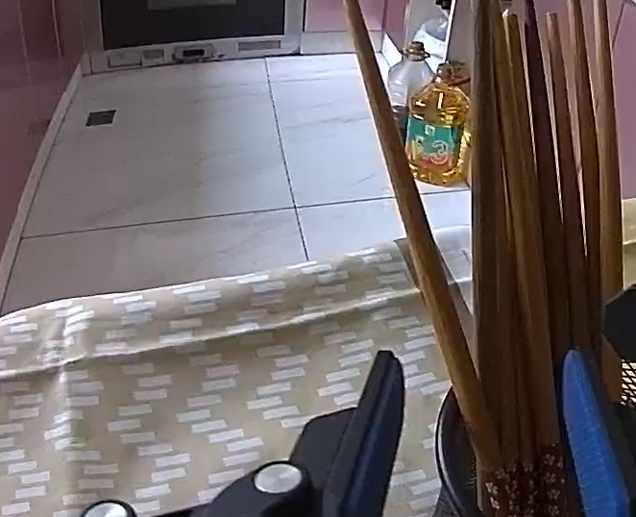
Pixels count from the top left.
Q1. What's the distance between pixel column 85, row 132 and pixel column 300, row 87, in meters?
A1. roughly 0.794 meters

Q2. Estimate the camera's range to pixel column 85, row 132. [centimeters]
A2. roughly 186.6 centimeters

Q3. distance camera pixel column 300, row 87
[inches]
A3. roughly 82.7 inches

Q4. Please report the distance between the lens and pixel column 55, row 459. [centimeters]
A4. roughly 23.8 centimeters

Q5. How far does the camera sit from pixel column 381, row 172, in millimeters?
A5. roughly 1697 millimeters

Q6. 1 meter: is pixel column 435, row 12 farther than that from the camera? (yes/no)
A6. yes

